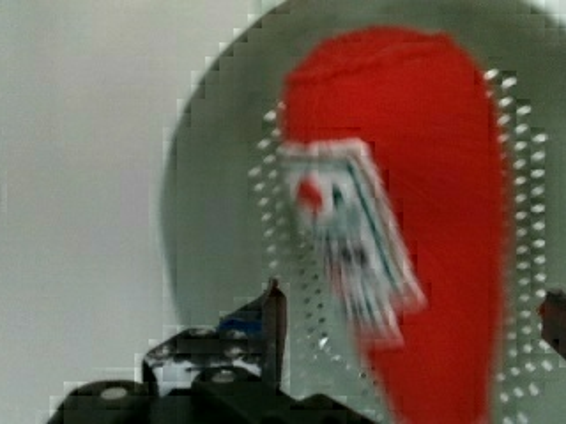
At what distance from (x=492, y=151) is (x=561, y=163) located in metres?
0.035

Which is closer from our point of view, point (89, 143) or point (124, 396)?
point (124, 396)

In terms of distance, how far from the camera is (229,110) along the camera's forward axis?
259mm

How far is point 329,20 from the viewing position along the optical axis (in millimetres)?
251

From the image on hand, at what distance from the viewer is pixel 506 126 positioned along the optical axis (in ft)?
0.834

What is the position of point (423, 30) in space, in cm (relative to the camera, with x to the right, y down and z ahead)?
(6.5, -8.3, 24.8)

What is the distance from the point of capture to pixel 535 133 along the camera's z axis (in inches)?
10.05

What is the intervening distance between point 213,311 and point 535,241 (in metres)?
0.156

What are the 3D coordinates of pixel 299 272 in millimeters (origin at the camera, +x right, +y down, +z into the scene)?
(8, 29, 259)

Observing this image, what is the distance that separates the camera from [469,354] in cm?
24.6

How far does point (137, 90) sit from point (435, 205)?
14.7cm

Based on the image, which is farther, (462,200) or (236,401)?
(462,200)

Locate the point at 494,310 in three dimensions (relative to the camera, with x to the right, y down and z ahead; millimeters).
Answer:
(97, 45, 248)

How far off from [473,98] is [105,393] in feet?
0.701

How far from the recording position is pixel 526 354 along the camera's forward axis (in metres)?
0.250

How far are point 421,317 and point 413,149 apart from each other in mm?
77

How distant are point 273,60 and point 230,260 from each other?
96 mm

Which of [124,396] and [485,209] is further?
[485,209]

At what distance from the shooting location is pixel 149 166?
0.256m

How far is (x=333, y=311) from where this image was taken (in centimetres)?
25.7

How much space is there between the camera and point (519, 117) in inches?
10.03
